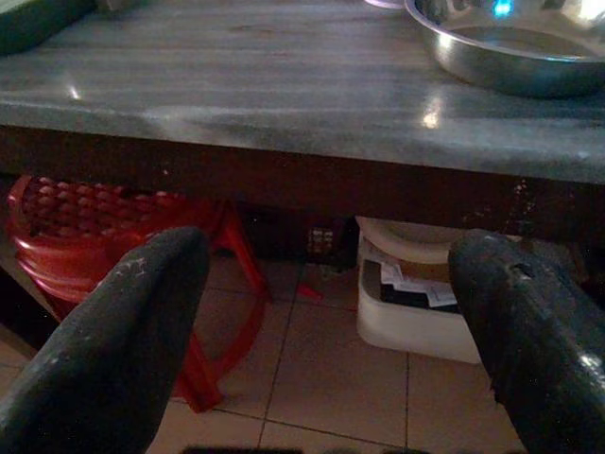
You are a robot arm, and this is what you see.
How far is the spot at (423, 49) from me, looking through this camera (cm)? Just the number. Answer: 26
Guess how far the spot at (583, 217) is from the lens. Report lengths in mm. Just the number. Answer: 209
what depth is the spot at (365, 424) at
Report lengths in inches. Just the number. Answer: 30
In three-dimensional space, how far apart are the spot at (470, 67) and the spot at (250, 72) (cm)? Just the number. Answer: 13
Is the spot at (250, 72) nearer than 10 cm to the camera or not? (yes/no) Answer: no
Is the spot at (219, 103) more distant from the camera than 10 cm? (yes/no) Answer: yes
